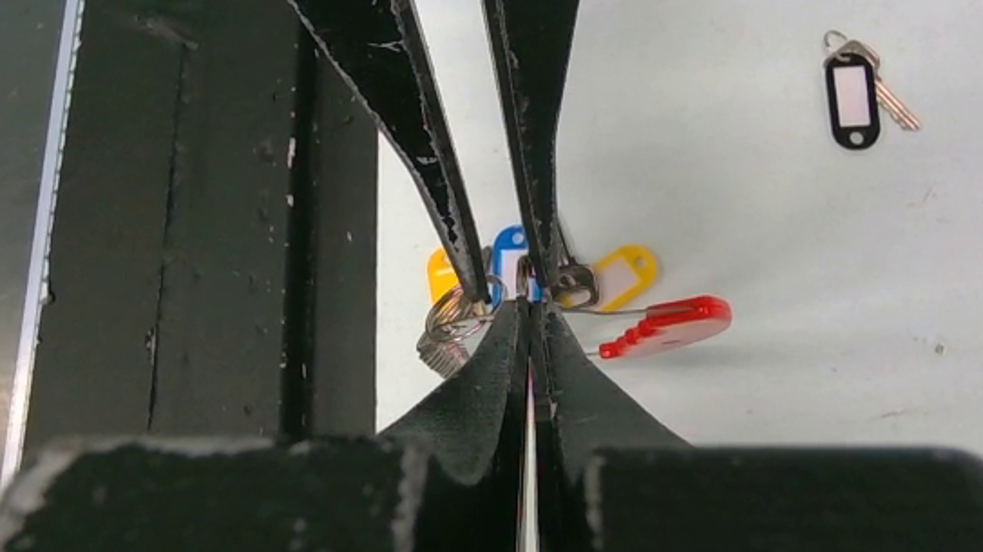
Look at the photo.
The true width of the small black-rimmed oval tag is 2.3 centimetres.
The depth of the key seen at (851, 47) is 33.7 centimetres.
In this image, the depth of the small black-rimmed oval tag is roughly 33.1 centimetres.
